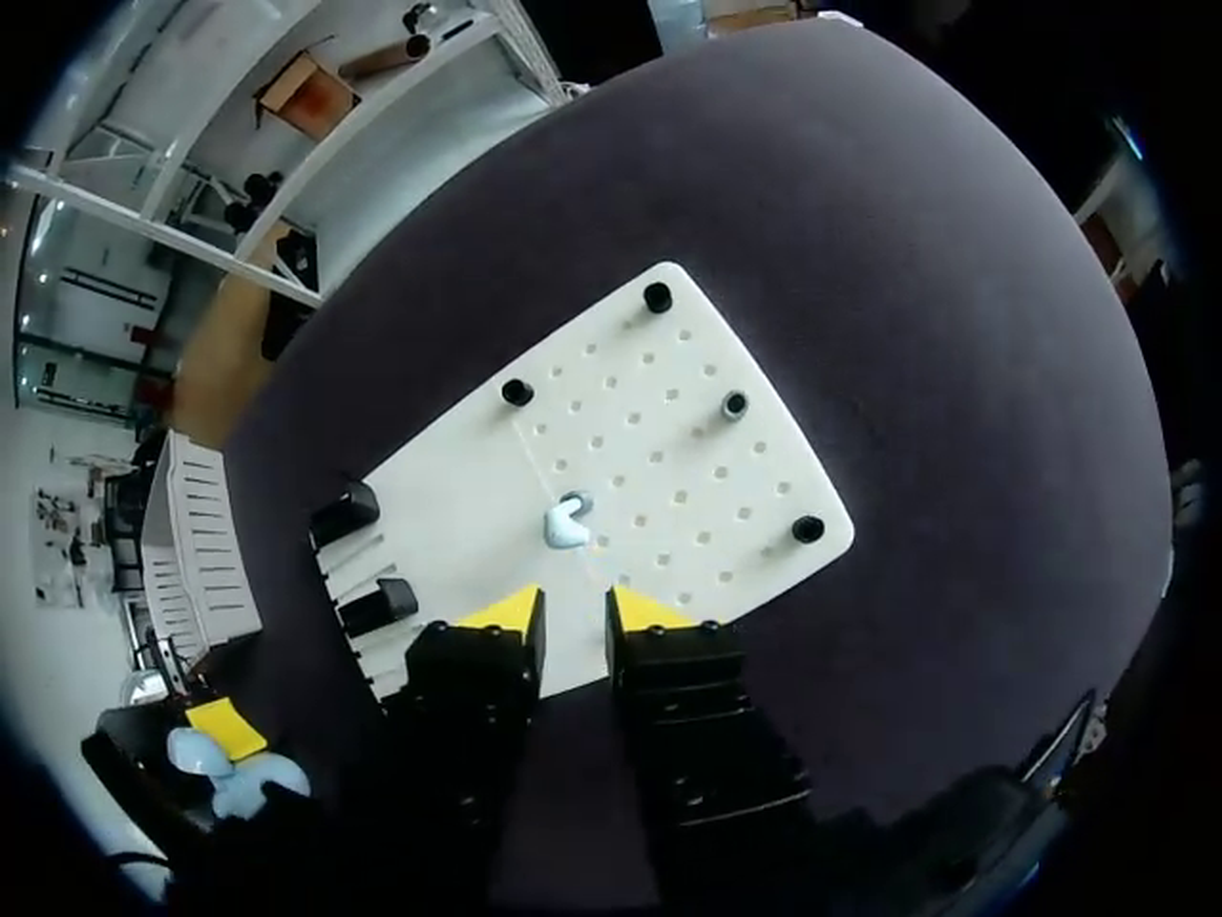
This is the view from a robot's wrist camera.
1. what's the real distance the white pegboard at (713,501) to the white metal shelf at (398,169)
~171.6 centimeters.
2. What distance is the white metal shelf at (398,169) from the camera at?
~119.0 centimeters.
